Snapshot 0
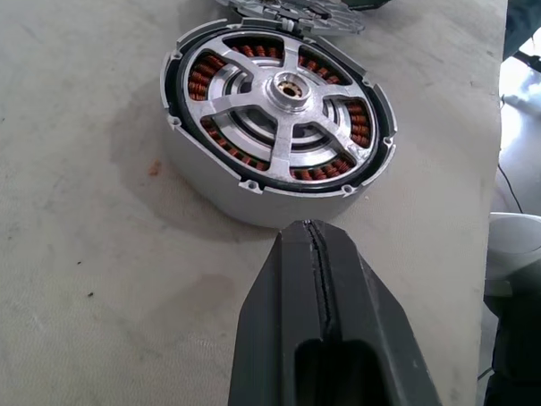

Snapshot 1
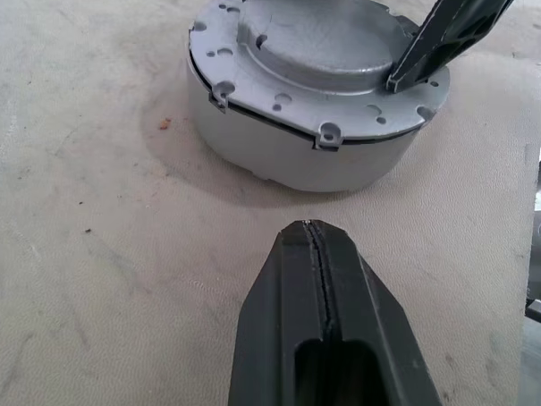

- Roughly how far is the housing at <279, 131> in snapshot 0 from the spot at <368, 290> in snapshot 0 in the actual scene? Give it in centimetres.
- 7.8 centimeters
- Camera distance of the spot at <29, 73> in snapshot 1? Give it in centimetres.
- 15.3 centimeters
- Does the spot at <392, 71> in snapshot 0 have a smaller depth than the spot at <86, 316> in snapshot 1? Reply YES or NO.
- NO
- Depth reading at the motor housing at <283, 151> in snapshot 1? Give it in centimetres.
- 11.3 centimeters
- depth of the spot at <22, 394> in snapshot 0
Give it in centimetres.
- 8.9 centimeters
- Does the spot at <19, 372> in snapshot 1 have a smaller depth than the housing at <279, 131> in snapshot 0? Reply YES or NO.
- YES
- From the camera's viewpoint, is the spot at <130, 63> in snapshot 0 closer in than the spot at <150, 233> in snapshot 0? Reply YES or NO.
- NO
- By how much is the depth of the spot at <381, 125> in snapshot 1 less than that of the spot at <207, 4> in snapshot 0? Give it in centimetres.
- 8.3 centimeters
